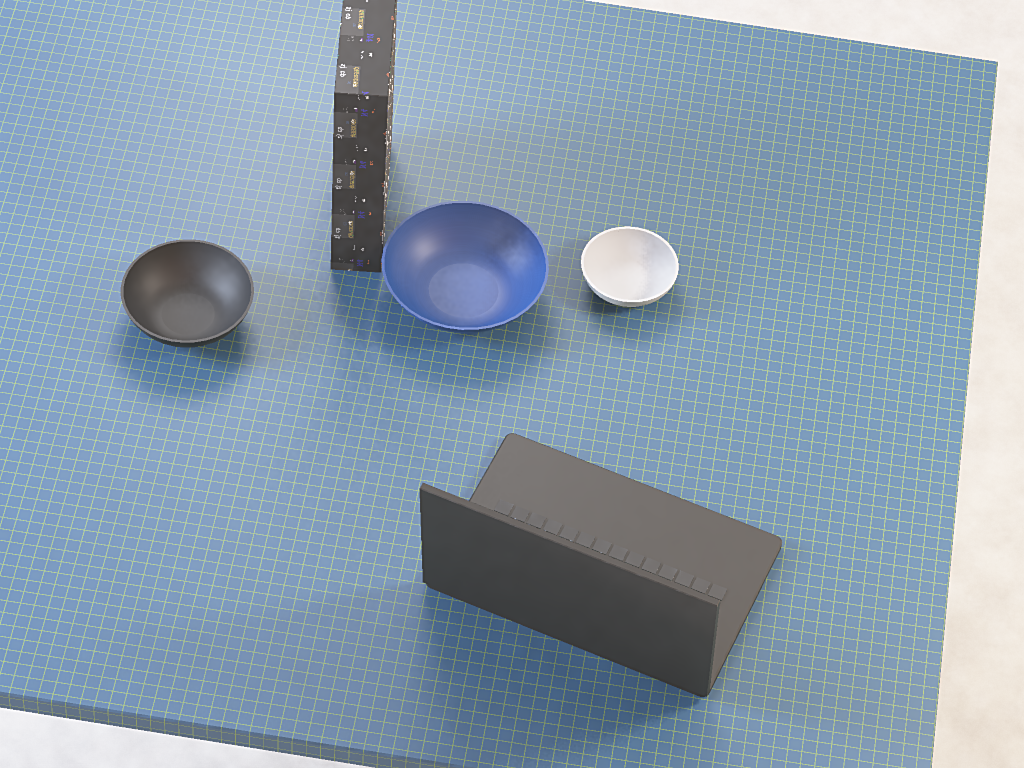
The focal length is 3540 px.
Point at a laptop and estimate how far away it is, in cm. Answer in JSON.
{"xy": [588, 580], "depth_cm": 355.5}
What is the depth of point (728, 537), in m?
3.77
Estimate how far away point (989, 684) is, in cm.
444.4
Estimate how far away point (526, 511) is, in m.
3.78
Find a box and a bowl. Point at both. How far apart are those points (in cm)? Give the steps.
Box: at (362, 133), depth: about 379.9 cm
Bowl: at (465, 266), depth: about 399.2 cm
Gap across the image: about 17.4 cm
Depth gap = 399.2 - 379.9 = 19.3 cm
Distance = sqrt(gap across the image^2 + depth gap^2) = sqrt(17.4^2 + 19.3^2) = 26.0 cm
